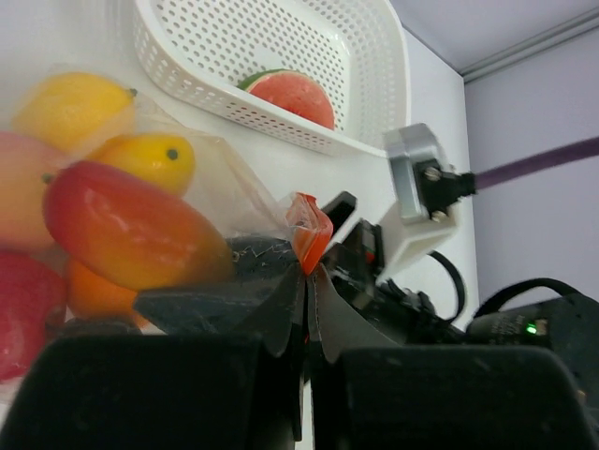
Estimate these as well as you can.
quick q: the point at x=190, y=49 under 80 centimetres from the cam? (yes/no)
yes
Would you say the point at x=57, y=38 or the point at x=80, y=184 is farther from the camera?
the point at x=57, y=38
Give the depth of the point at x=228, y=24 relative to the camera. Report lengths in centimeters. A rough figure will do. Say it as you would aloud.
forty-one centimetres
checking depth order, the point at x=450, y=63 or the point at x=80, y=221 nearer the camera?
the point at x=80, y=221
